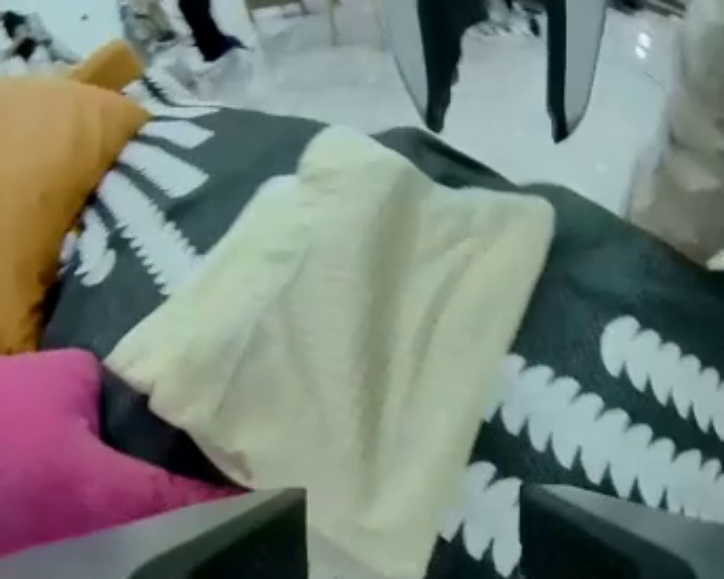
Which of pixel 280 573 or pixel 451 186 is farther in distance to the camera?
pixel 451 186

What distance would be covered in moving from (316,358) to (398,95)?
4.611 ft

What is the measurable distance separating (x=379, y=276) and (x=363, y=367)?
0.056 metres

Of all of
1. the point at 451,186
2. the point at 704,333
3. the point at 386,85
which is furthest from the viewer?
the point at 386,85

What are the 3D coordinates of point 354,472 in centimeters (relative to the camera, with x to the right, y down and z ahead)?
(-0.6, 9.6, 15.1)

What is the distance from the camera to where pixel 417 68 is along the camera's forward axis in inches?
6.27

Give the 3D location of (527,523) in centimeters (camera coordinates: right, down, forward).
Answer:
(4.6, 6.6, 6.8)

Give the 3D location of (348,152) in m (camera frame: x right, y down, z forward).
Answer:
(-0.012, -0.103, 0.238)

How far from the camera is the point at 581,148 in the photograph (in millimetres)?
992

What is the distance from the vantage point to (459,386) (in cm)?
16.4

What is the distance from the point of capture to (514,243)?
7.59 inches

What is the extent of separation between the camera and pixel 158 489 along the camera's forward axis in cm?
15.0

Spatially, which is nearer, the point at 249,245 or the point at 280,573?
the point at 280,573

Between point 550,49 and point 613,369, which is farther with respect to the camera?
point 613,369

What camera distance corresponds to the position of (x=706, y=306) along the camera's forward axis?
0.545ft

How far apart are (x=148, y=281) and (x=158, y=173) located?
8.24 inches

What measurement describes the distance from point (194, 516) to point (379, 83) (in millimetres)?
1636

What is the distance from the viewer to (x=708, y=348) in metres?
0.148

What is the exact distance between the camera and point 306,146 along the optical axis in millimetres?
368

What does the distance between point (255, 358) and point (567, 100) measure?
0.701 ft

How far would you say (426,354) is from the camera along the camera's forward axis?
177 millimetres

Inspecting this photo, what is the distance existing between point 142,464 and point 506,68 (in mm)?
1858

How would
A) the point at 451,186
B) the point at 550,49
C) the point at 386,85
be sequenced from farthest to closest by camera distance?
the point at 386,85 > the point at 451,186 > the point at 550,49
